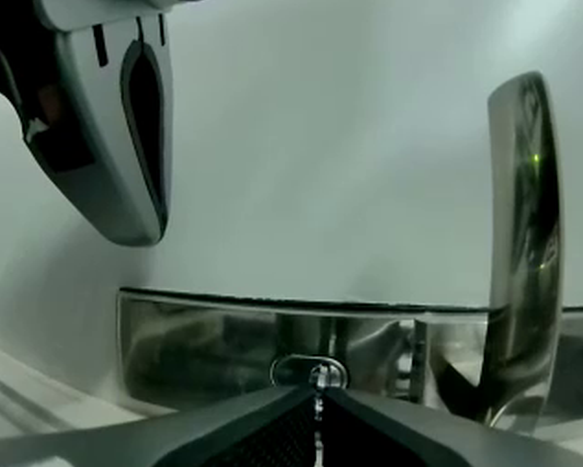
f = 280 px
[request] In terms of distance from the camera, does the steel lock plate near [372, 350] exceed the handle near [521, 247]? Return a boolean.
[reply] True
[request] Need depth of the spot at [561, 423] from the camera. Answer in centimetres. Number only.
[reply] 9.2
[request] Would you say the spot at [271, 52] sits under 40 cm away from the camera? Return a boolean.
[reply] True
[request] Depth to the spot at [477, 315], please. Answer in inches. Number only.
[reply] 4.6
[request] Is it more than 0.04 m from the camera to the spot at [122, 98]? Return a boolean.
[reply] True
